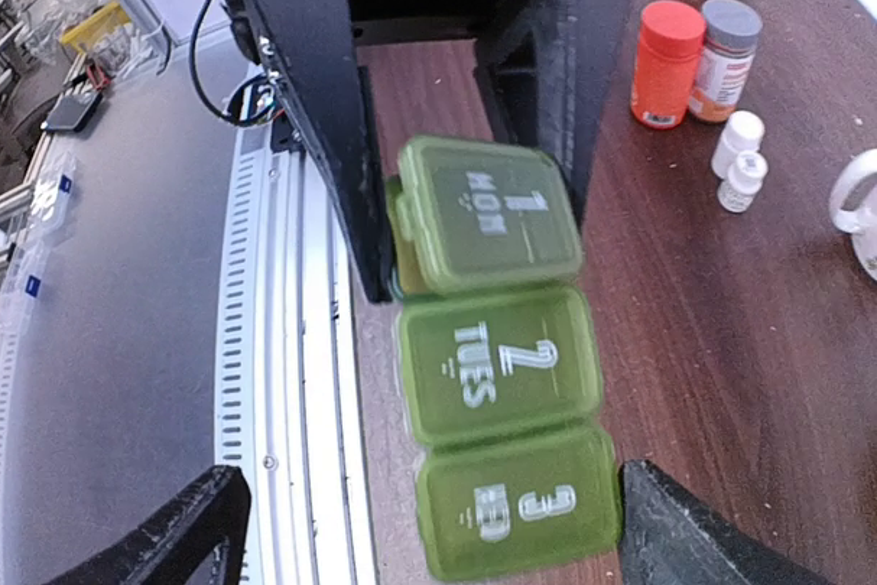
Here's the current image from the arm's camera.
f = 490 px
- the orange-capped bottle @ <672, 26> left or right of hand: right
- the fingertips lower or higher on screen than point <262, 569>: higher
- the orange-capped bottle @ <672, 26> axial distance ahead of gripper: 11.4 inches
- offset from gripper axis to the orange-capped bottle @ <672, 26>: right: 7.4 inches, up: 4.2 inches
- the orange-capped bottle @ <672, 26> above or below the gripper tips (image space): above
